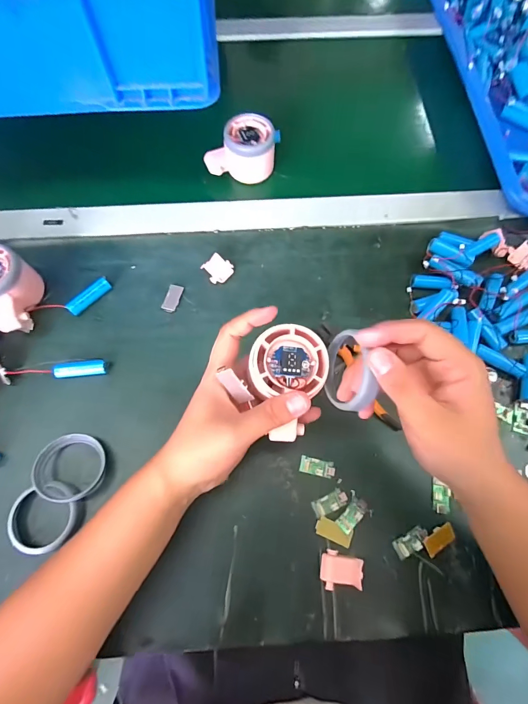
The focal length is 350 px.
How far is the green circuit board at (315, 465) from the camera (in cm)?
32.4
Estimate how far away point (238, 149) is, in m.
0.397
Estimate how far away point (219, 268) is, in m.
0.382
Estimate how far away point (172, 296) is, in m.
0.378
